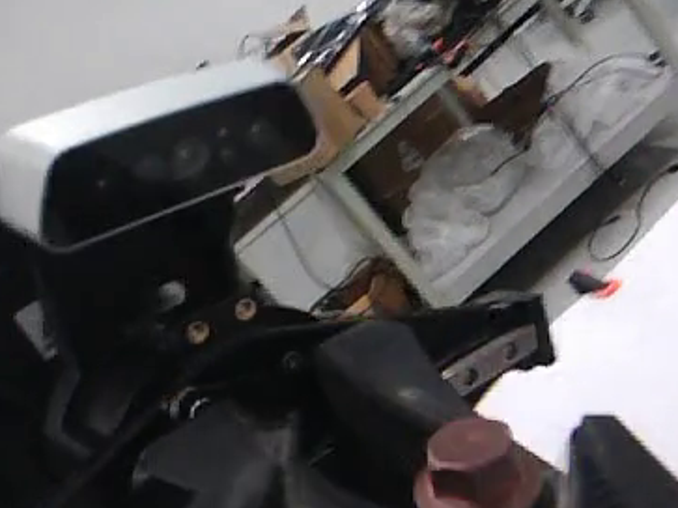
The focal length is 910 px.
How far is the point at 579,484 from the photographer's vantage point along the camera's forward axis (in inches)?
4.18

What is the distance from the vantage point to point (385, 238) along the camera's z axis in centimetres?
263.0

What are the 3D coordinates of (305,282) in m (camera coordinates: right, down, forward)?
(-0.112, 0.097, 3.109)

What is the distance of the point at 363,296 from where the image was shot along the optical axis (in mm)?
2864

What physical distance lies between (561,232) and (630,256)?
2.10 m

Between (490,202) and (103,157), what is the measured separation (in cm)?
262.4

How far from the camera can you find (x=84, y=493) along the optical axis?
0.22 meters

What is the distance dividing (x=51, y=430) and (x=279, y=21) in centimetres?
355.6

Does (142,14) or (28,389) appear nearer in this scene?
(28,389)

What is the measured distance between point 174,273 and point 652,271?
0.55 metres

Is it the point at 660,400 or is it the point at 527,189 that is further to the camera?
the point at 527,189

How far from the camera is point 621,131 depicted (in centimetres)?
267.2

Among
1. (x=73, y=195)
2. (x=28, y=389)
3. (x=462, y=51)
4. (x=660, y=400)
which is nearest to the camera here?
(x=73, y=195)

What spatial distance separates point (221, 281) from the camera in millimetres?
261

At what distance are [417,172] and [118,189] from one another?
2758 millimetres

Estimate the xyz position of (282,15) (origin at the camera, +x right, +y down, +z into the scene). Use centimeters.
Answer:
(-22.2, -95.1, 366.1)

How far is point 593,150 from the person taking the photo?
2683 mm

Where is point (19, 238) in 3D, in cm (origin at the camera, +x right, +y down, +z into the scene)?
(-8.1, -0.4, 24.3)

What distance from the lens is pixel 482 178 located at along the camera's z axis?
110.92 inches

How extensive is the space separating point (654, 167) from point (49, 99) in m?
2.25

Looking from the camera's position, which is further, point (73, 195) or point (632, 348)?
point (632, 348)

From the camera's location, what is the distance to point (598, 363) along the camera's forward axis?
0.67m

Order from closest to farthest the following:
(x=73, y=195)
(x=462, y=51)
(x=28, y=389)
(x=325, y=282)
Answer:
(x=73, y=195) < (x=28, y=389) < (x=462, y=51) < (x=325, y=282)
